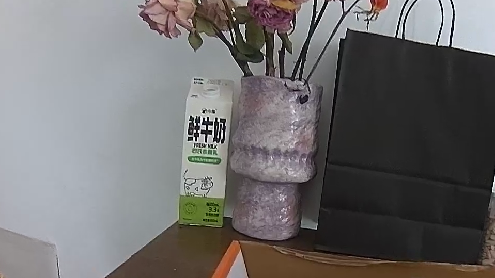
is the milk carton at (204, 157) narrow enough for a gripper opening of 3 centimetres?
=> no
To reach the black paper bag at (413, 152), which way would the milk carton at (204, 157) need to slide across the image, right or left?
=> right
